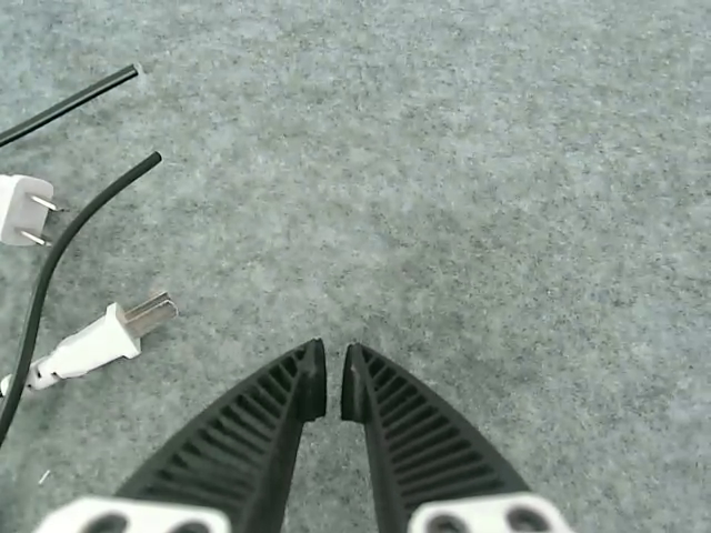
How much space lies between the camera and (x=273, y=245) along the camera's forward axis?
0.20 meters

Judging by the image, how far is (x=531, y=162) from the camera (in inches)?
9.08

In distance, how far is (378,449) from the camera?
9.8cm

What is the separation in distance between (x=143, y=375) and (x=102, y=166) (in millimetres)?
91

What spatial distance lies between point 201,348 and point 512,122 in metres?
0.17

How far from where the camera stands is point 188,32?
0.24 meters

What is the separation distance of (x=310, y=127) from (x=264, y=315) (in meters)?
0.09

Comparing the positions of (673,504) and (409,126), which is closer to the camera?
(673,504)

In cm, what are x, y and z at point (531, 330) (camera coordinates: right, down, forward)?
(6.4, 2.4, 19.3)

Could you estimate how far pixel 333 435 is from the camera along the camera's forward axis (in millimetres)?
167

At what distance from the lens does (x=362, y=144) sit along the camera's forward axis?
22.4 centimetres

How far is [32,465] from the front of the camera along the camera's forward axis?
0.504ft

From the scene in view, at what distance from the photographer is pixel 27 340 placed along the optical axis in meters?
0.16

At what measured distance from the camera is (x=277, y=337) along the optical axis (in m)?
0.18

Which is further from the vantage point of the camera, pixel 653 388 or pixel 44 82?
pixel 44 82

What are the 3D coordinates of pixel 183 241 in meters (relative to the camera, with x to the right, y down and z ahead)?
(-0.070, -0.010, 0.193)

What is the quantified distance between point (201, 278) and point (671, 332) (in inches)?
7.27

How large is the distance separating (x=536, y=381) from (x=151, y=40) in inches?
8.99

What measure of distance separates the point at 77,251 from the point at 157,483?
13.3cm

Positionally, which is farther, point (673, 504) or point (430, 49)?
point (430, 49)

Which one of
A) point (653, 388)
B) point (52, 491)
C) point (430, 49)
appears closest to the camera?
point (52, 491)

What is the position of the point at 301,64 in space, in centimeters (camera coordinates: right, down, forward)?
(-3.1, -9.8, 24.2)

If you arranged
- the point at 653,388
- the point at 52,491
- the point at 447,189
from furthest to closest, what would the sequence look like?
the point at 447,189
the point at 653,388
the point at 52,491
